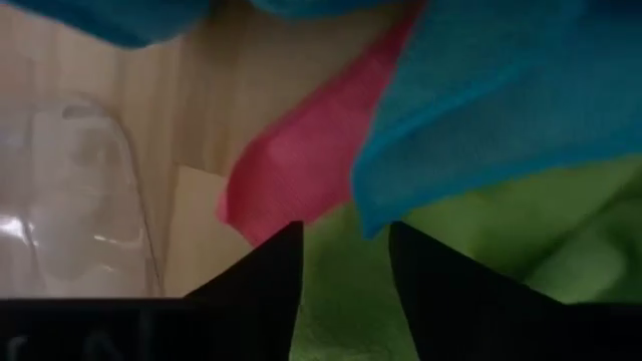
The lateral and vertical move bringing the gripper in line with the sky-blue microfiber towel at (134, 23) is six centimetres left and seven centimetres up.
The axial distance from the jaws to the pink towel at (288, 185) is three centimetres.
From the hand's current position, the pink towel at (288, 185) is to the left.
